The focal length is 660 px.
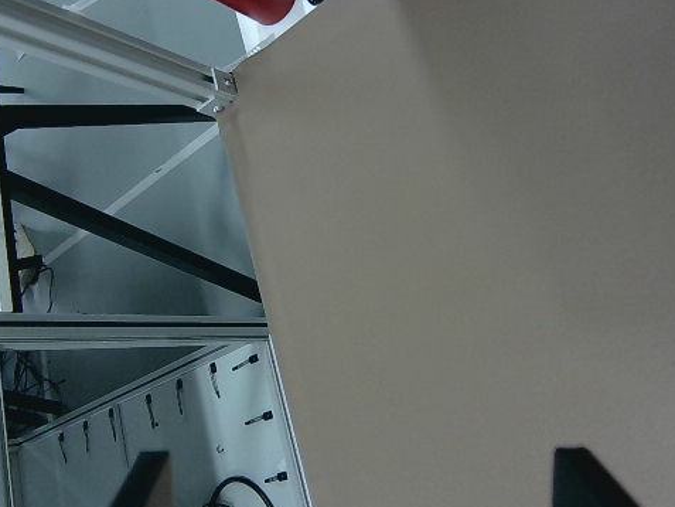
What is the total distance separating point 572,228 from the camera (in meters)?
0.438

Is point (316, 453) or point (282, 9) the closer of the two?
point (316, 453)

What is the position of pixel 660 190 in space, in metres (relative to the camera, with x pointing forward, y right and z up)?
(0.409, 0.196, 0.039)

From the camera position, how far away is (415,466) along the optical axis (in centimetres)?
47.8

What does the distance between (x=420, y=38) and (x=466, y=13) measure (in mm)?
41

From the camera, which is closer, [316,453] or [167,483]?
[167,483]

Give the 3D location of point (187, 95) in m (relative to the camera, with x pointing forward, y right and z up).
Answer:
(0.588, -0.136, 0.143)

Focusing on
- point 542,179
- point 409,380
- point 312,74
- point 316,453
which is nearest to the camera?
point 542,179

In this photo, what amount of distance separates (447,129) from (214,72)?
0.774 ft

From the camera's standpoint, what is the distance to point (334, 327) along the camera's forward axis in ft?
1.769

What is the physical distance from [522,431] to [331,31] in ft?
1.228

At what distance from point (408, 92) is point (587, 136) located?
0.151 meters

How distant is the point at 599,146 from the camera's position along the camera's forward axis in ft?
1.427

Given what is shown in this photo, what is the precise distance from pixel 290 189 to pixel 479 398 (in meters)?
0.249

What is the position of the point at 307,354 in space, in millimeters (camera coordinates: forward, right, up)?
(552, -25, -84)

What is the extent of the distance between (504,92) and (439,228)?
10.9 centimetres

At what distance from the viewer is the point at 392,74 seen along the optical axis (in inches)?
21.41

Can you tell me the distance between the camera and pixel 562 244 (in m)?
0.440

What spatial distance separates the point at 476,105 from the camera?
494mm

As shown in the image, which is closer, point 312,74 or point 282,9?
point 312,74

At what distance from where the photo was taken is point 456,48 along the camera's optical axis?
511 millimetres

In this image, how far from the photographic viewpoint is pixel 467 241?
48.0 cm

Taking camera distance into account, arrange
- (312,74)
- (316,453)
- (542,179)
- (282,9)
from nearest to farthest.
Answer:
(542,179) → (316,453) → (312,74) → (282,9)
